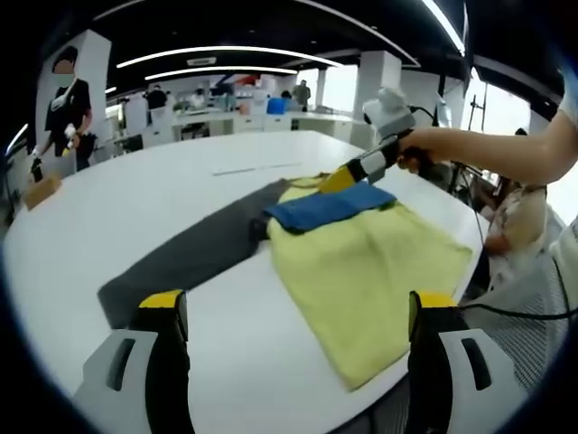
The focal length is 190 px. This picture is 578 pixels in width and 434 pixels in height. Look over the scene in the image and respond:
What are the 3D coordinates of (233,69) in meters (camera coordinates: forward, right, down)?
(4.993, -2.196, -4.964)

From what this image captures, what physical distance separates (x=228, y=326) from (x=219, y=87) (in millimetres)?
6784

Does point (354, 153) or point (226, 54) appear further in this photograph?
point (226, 54)

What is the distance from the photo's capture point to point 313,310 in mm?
198

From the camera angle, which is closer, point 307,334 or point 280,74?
point 307,334

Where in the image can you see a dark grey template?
(190,253)

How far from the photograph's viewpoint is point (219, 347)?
0.15m

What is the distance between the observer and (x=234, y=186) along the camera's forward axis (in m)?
0.44

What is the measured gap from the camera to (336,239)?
0.31 m

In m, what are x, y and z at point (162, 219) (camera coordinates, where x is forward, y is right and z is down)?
(0.306, -0.262, 0.012)

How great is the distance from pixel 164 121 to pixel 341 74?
5.20 metres

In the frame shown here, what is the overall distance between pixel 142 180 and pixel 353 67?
5.95 m

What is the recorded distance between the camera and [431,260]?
0.27 m

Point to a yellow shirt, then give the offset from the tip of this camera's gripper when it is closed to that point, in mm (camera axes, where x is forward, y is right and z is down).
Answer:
(366, 272), offset (125, 100, 34)

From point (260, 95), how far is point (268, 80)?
4214 mm

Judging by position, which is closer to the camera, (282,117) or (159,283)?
(159,283)

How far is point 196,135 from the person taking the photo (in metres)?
4.13

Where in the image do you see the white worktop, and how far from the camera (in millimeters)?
[181, 190], 407 millimeters

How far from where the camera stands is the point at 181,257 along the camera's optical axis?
239 millimetres

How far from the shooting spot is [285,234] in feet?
0.99
